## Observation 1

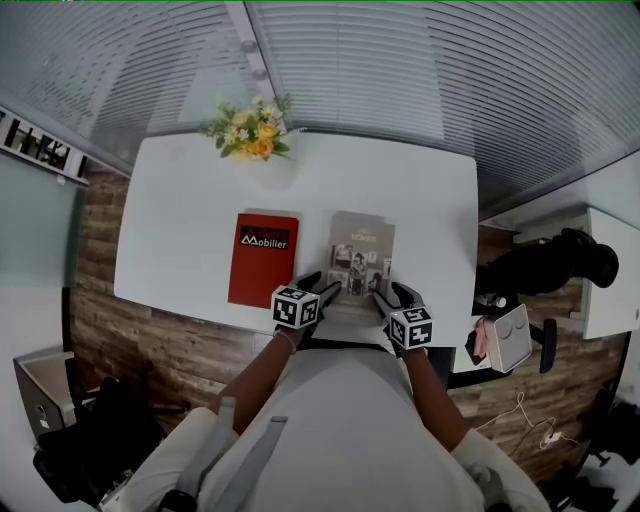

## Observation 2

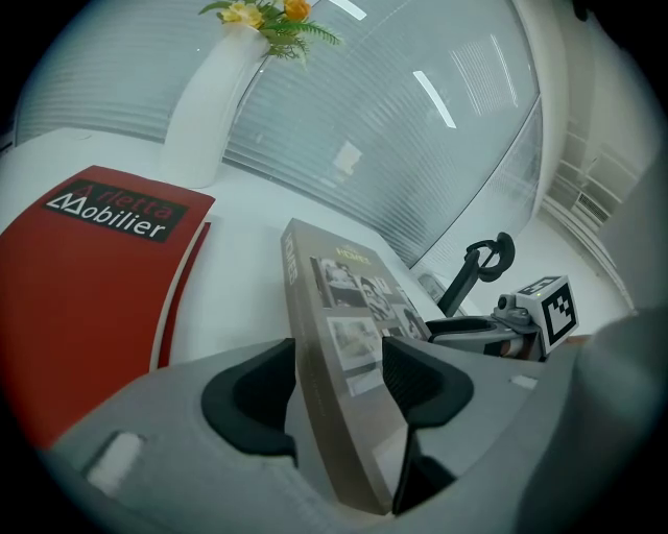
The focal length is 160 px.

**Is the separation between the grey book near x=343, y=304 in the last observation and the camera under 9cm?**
No

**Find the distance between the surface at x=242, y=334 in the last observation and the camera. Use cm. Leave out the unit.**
10.1

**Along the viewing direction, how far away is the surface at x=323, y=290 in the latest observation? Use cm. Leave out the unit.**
11.7

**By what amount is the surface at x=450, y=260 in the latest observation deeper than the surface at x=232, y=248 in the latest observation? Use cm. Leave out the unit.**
97.9

